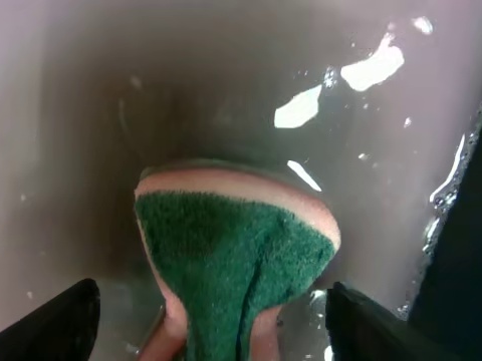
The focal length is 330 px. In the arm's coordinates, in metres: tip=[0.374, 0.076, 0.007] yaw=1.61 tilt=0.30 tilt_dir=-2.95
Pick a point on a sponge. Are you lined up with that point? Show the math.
Sponge: at (240, 254)
Going straight down, the gripper lands at: (210, 297)
Offset right in the picture ≈ 0.008 m
Offset up in the picture ≈ 0.020 m
Picture right, in the arm's axes = (cos(yaw), sin(yaw)) = (cos(1.61), sin(1.61)) = (-0.039, 0.999)
Picture up, in the arm's axes = (-sin(yaw), cos(yaw)) = (-0.999, -0.039)
Move = offset right × picture right + offset up × picture up = 0.008 × (-0.039, 0.999) + 0.020 × (-0.999, -0.039) = (-0.020, 0.007) m
Target = tip + move = (0.374, 0.076) + (-0.020, 0.007) = (0.354, 0.083) m
Length of the move = √((-0.020)² + 0.007²) = 0.021 m
Lined up (within 0.02 m)? 0.021 ≥ 0.02, so no
